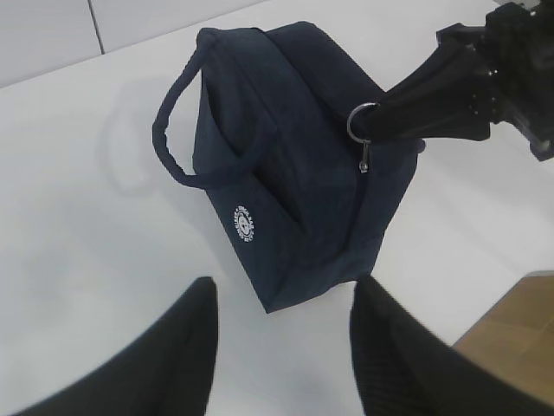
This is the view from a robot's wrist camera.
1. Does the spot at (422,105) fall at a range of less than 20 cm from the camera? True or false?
false
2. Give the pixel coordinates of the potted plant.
no potted plant in view
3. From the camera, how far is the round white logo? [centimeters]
~38.7 cm
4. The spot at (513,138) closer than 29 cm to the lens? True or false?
false
